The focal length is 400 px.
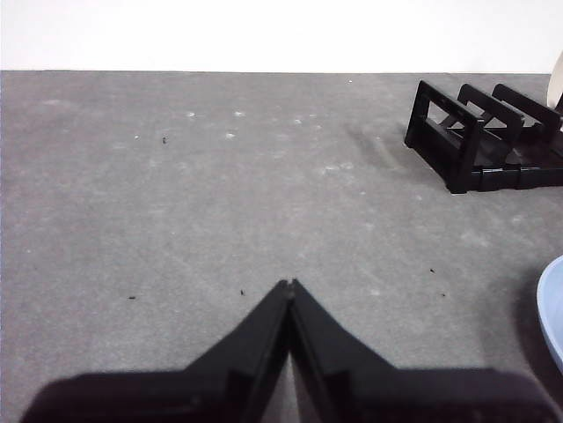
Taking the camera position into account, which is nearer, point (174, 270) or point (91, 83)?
point (174, 270)

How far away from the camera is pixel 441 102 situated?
41.8cm

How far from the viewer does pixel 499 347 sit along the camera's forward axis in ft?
0.82

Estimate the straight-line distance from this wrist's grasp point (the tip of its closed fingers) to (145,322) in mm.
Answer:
162

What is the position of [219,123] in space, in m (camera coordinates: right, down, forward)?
(-0.088, -0.114, 0.515)

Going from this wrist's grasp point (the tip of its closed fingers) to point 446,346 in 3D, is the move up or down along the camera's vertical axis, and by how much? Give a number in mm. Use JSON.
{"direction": "down", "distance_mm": 54}

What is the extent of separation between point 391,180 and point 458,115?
0.09m

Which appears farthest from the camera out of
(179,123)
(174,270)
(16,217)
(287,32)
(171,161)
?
(287,32)

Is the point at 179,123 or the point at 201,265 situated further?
the point at 179,123

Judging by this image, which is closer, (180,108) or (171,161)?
(171,161)

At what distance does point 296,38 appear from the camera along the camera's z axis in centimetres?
69.5

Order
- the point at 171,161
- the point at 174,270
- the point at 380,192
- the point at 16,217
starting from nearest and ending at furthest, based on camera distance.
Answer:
the point at 174,270, the point at 16,217, the point at 380,192, the point at 171,161

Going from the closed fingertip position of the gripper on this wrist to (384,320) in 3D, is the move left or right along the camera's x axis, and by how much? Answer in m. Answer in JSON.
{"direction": "right", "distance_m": 0.063}

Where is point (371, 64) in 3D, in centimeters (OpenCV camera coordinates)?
(15.5, -27.3, 74.2)

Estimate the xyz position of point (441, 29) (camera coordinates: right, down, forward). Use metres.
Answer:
(0.276, -0.329, 0.724)

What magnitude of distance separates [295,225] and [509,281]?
0.17 meters

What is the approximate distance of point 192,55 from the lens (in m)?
0.69

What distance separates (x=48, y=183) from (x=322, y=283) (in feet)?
0.90

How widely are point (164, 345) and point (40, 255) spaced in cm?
13.2

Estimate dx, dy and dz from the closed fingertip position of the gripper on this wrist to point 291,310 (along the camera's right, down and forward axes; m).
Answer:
(0.000, -0.003, -0.016)

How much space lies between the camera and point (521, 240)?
34.5 cm

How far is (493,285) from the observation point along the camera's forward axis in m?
0.30

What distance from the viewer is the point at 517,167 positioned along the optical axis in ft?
1.34

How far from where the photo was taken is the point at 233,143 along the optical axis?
47.0cm

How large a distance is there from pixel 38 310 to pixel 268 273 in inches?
5.91

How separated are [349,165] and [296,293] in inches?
13.31

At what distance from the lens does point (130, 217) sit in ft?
1.11
